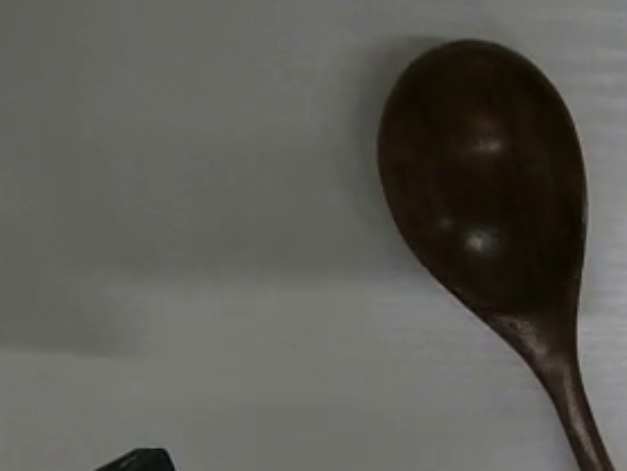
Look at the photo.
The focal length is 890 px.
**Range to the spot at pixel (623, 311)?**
16.0 cm.

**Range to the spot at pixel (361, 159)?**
15.1 cm.

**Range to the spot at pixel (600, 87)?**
14.4 cm.

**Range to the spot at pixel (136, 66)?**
14.8 cm.

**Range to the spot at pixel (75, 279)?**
16.3 cm.

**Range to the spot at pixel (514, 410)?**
17.0 cm.

